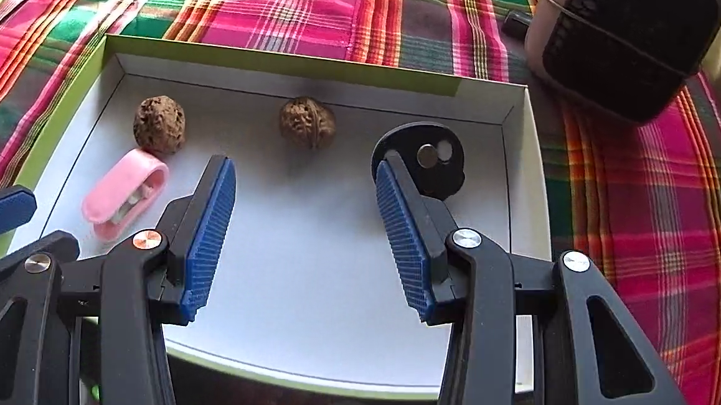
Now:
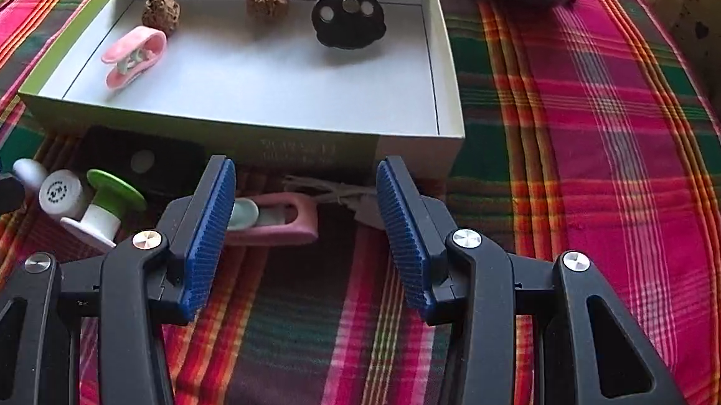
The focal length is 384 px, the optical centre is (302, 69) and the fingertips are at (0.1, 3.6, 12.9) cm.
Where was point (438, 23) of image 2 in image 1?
[533, 181]
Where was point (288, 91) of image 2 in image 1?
[337, 275]
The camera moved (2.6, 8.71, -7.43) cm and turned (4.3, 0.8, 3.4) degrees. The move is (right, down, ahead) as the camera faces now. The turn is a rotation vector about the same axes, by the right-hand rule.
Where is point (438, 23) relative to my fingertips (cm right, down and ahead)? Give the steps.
Match in image 1: (533, 181)
Lens distortion: too large to triangulate
Estimated depth ~ 21.3 cm
Right of the camera ~ 7.9 cm
Down from the camera ~ -2.7 cm
Offset = (right, down, depth) - fingertips = (7.9, -2.7, 21.3) - (0.1, 3.6, 12.9) = (7.8, -6.3, 8.4) cm
Between the fingers? no
